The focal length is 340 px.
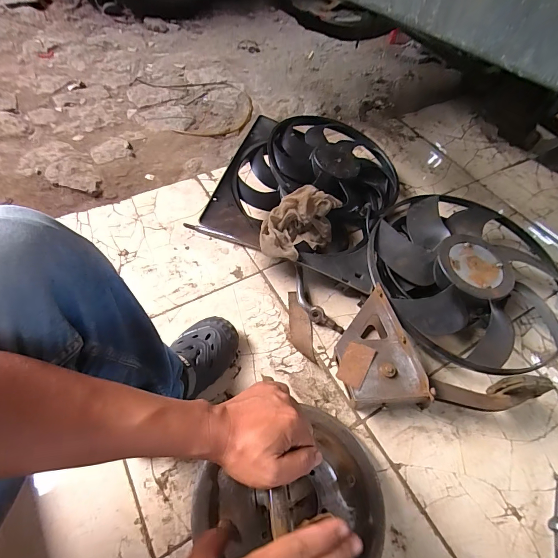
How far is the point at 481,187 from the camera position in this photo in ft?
3.292

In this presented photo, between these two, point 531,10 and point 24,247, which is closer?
point 24,247

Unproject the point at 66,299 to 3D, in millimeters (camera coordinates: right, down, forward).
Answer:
(-185, 18, 297)

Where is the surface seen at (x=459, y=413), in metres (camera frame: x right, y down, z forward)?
(0.350, 0.262, 0.660)

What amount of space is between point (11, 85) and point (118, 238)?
761 mm

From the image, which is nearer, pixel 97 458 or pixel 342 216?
pixel 97 458

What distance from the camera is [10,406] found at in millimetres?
237

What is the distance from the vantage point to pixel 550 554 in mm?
538

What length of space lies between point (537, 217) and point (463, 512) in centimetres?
78.5

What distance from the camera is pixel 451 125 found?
113.8 cm

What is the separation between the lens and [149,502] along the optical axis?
0.552 m

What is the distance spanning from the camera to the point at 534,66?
406 millimetres

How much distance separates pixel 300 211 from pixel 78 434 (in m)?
0.621

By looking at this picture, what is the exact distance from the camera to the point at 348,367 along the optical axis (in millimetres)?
640

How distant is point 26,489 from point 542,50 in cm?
93.2

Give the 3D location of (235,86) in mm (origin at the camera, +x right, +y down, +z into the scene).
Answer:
(-155, -684, 1207)

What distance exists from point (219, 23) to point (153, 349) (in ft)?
4.984

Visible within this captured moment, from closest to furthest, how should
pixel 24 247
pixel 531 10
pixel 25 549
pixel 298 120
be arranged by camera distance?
pixel 24 247
pixel 531 10
pixel 25 549
pixel 298 120

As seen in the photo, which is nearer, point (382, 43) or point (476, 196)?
point (476, 196)

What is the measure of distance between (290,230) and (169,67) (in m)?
0.914

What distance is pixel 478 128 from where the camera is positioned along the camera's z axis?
112.1 centimetres

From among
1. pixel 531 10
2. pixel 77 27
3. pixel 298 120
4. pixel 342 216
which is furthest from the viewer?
pixel 77 27

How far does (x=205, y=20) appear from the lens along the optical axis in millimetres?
1378
